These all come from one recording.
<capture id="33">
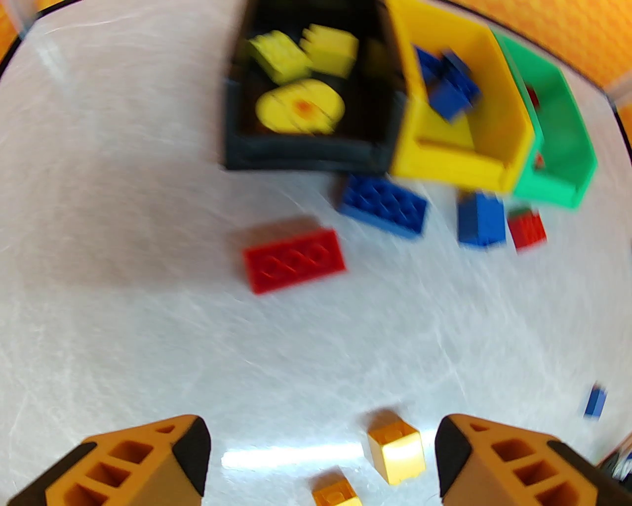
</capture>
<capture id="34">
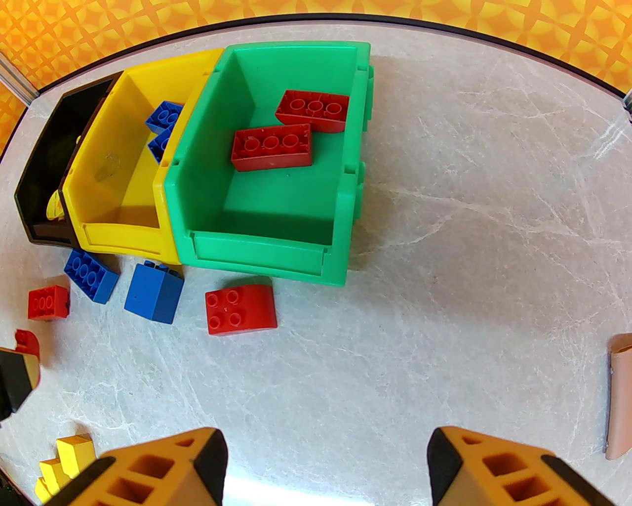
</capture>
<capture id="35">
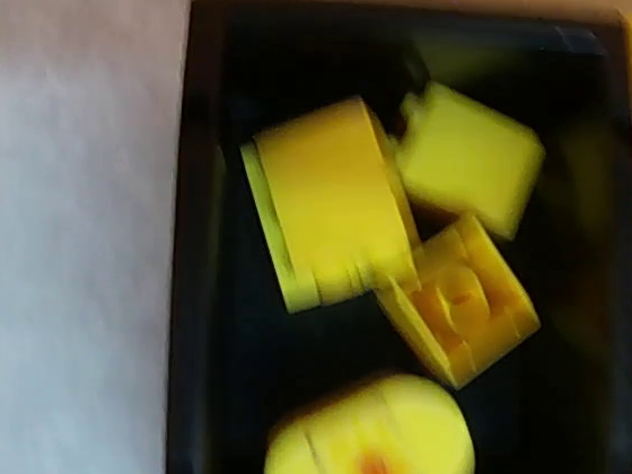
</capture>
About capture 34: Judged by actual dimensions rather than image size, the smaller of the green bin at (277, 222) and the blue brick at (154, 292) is the blue brick.
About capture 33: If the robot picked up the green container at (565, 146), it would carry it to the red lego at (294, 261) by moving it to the left in the frame.
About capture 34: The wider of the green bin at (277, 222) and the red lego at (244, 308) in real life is the green bin.
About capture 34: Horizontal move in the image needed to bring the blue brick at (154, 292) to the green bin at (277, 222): right.
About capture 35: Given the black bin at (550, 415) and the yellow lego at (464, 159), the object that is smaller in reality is the yellow lego.
